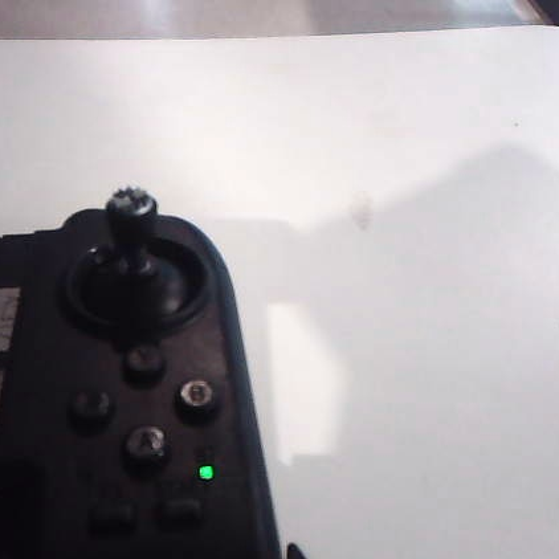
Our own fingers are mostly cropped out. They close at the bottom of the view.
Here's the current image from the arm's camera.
[INFO] the green light near (204, 472) up/down offset (gripper frame): 14 millimeters up
[INFO] Vertical direction from the gripper's centerline to the thumbstick near (131, 219) in wrist view: up
[INFO] the thumbstick near (131, 219) forward separation from the jaw tips along the gripper's pointing direction: 38 millimeters
